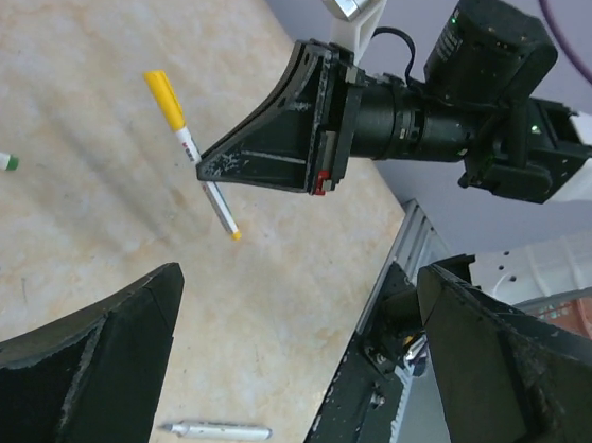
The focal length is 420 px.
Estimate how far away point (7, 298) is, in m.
0.288
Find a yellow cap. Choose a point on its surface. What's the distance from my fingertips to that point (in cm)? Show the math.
Where the fingertips would meet: at (300, 275), depth ≈ 14.9 cm
Yellow cap: at (157, 81), depth ≈ 26.6 cm
Ahead = object depth − fingertip depth = 26.6 − 14.9 = 11.7 cm
Right of the fingertips ≈ -9.2 cm
Down from the fingertips ≈ -11.0 cm
Total distance = √(ahead² + right² + down²) = √(11.7² + (-9.2)² + (-11.0)²) = 18.5 cm
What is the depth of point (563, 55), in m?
0.616
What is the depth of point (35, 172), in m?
0.332
